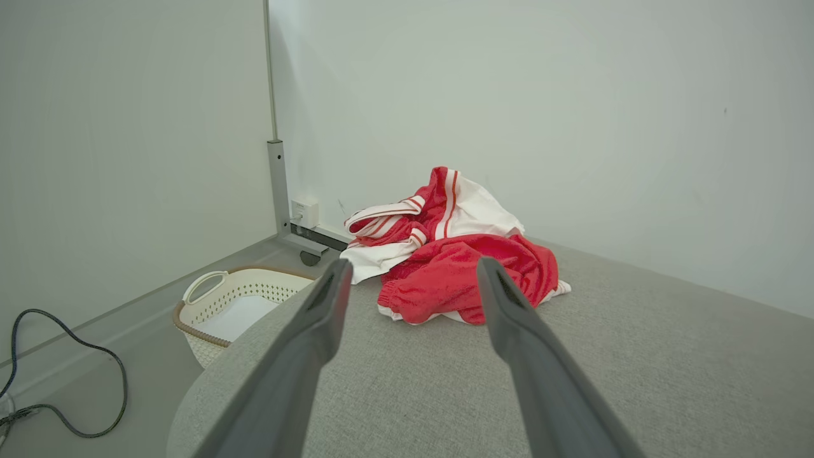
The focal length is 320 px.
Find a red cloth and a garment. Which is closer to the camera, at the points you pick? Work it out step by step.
Red cloth: at (430, 284), depth ≈ 26.7 cm
Garment: at (450, 208), depth ≈ 39.9 cm
Depths: 26.7 < 39.9
Closer: red cloth
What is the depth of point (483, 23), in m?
0.66
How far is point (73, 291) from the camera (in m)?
0.54
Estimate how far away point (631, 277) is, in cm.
38.9
